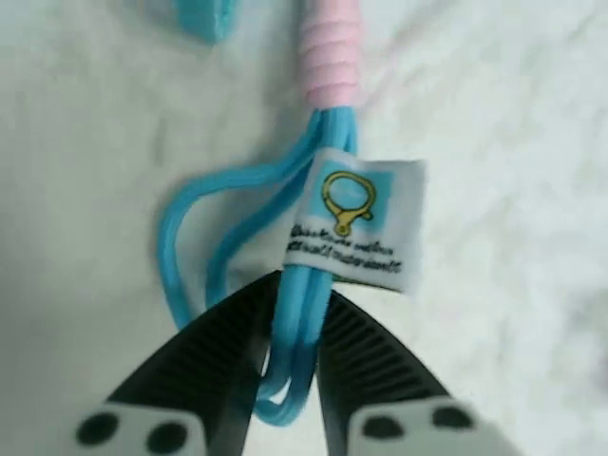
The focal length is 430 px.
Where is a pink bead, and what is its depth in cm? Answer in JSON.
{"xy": [332, 57], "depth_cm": 12.1}
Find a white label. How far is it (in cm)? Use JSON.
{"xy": [356, 223], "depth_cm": 11.3}
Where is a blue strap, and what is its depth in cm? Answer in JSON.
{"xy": [220, 180], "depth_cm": 13.1}
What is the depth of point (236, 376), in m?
0.094
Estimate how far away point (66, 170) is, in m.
0.129
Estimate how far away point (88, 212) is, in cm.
13.1
